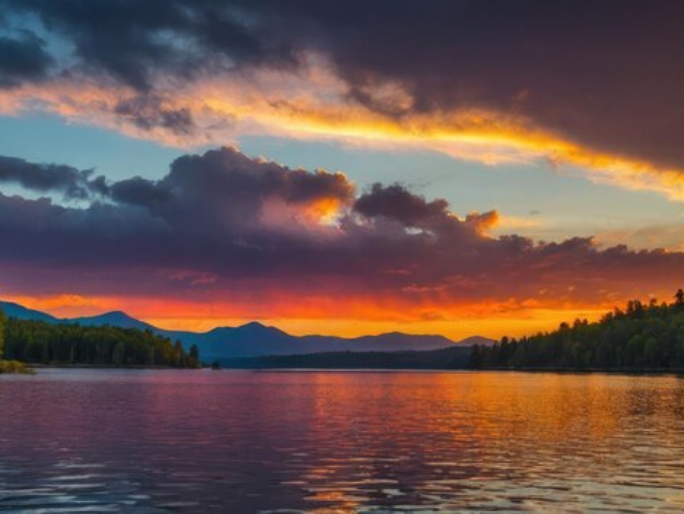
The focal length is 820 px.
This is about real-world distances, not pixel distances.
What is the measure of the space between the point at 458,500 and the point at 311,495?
6084mm

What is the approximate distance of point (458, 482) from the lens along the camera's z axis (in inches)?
1513

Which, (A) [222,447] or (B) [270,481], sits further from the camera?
(A) [222,447]

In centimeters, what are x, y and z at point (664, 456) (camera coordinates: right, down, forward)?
(1955, 1210, 5027)

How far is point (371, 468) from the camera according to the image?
142 ft

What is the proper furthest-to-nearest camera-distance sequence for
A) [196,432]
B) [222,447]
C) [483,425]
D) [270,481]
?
[483,425] → [196,432] → [222,447] → [270,481]

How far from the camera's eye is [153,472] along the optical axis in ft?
131

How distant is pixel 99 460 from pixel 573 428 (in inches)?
1633

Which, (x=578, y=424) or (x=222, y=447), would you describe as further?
(x=578, y=424)

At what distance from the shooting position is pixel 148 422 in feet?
230

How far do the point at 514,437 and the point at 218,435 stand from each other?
21.8 meters

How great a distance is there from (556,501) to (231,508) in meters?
13.2

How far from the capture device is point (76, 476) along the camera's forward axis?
3770cm

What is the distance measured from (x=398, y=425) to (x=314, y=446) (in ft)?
63.2

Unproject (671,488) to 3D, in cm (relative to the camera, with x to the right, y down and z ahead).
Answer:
(1499, 1053, 3770)

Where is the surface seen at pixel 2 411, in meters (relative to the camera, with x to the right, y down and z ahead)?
(-32.02, 14.52, 75.98)

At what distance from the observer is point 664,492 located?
3646 centimetres

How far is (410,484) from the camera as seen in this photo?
37.8 m

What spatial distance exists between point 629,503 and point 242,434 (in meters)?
33.2

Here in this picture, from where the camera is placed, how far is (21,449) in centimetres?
4758

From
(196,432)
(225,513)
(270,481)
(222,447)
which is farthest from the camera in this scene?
(196,432)

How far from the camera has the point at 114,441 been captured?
53527 millimetres

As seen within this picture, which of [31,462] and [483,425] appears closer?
[31,462]
